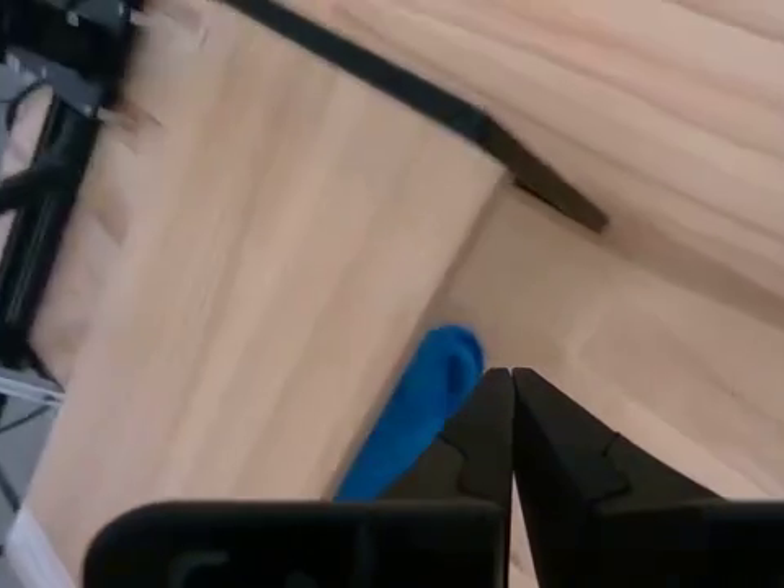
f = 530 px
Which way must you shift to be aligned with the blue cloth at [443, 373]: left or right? left
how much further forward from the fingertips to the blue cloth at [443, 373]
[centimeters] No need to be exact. 22
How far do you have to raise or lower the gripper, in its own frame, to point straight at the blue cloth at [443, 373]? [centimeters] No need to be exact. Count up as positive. -12
